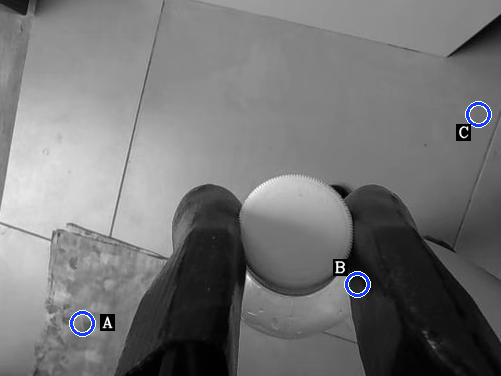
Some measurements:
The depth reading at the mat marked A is 75.7 cm.
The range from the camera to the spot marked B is 7.7 cm.
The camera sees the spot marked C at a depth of 59.7 cm.
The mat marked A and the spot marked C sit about 82.4 cm from each other.
